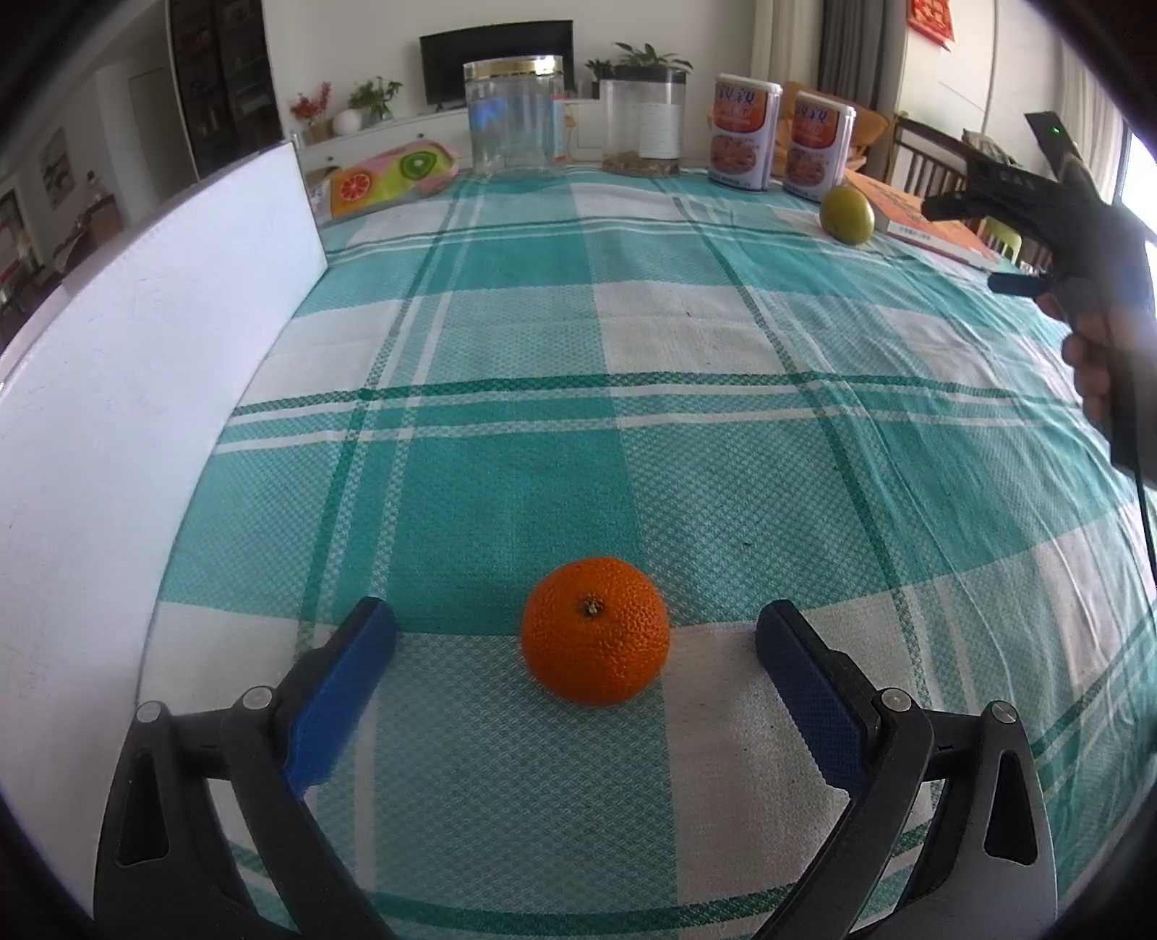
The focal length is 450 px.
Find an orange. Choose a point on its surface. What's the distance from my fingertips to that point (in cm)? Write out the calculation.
Where the fingertips would meet: at (572, 595), depth ≈ 13.1 cm
Orange: at (596, 631), depth ≈ 8.9 cm
Forward = object depth − fingertip depth = 8.9 − 13.1 = -4.2 cm
Right of the fingertips ≈ 0.5 cm
Down from the fingertips ≈ -0.3 cm
Distance = √(forward² + right² + down²) = √((-4.2)² + 0.5² + (-0.3)²) = 4.2 cm
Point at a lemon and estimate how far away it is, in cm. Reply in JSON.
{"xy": [845, 210], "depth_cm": 26.3}
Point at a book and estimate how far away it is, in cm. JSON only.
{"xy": [902, 220], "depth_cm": 30.0}
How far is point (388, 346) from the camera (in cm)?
19.0
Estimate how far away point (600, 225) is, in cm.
26.8
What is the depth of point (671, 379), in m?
0.171
